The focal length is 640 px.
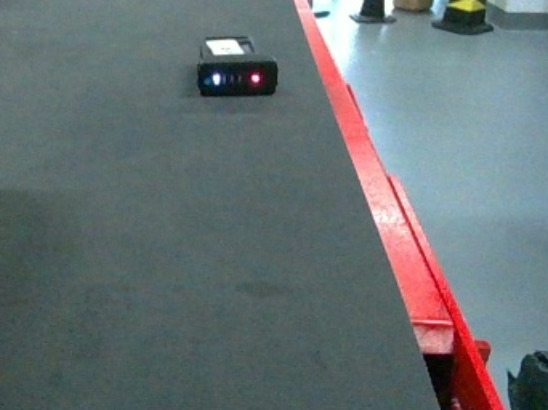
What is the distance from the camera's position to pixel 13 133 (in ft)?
2.268

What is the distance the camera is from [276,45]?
1.030m

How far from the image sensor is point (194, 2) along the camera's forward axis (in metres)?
1.274

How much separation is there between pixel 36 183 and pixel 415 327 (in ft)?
1.195

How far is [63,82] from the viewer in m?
0.845

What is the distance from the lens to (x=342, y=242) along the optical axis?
0.535m

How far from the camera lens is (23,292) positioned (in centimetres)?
44.2

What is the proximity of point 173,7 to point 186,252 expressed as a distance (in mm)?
857

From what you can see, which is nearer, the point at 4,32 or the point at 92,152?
the point at 92,152

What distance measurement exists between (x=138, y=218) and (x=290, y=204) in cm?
13.8

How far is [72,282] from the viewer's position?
1.505ft

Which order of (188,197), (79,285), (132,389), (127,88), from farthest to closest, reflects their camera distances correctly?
(127,88)
(188,197)
(79,285)
(132,389)

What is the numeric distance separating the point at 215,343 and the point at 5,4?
1070mm

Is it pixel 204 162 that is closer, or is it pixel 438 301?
pixel 438 301

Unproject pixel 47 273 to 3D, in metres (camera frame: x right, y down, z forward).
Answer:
(-0.171, 0.051, 0.466)

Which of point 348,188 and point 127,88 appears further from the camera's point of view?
point 127,88

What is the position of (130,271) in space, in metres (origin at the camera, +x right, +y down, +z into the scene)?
(-0.109, 0.051, 0.477)

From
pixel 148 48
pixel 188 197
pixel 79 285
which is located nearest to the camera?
pixel 79 285

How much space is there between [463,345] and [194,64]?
630 mm

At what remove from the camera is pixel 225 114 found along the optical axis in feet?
2.533

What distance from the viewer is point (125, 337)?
0.413m

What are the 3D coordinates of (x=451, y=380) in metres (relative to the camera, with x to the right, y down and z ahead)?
(0.114, 0.115, 0.432)

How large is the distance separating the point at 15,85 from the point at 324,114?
411mm
